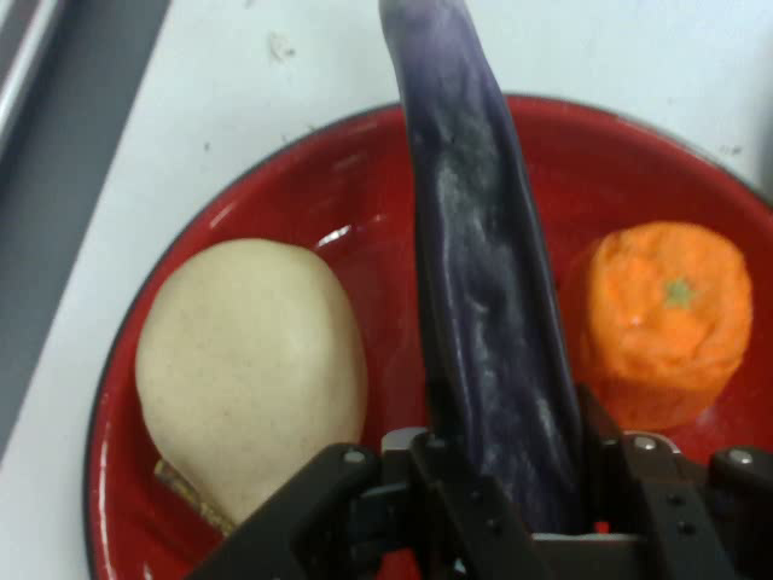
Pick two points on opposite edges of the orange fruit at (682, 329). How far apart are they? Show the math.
Real size ≈ 4.7 cm
Edges: (583, 312), (749, 341)
Apparent size = sqrt((749 - 583)^2 + (341 - 312)^2) = 169 px
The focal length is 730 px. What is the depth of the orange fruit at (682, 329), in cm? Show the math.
Depth = focal length * real size / apparent size = 730 * 4.7 / 169 = 20.3 cm
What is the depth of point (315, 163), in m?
0.259
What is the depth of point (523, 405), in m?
0.157
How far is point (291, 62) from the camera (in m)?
0.315
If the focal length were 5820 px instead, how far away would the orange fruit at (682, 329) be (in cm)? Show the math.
Depth = focal length * real size / apparent size = 5820 * 4.7 / 169 = 161.9 cm
